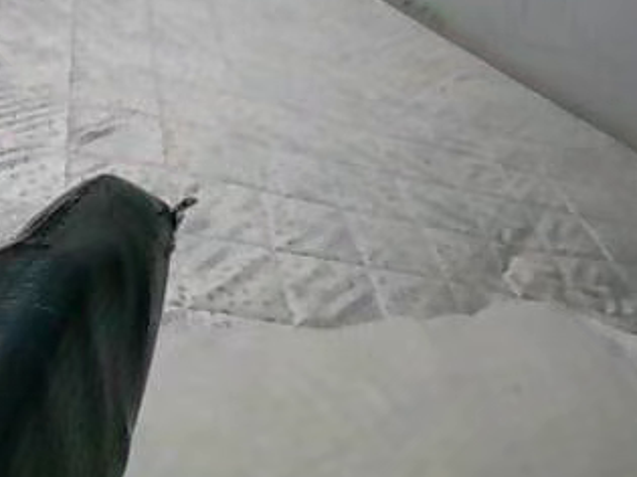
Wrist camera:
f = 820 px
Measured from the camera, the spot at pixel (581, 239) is 1.048 m away.
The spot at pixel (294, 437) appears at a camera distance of 0.416 m.
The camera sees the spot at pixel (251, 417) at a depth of 0.422 m.
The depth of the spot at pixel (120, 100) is 0.915 m.
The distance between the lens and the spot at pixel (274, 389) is 0.449 m.
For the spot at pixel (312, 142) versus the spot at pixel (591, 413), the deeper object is the spot at pixel (312, 142).
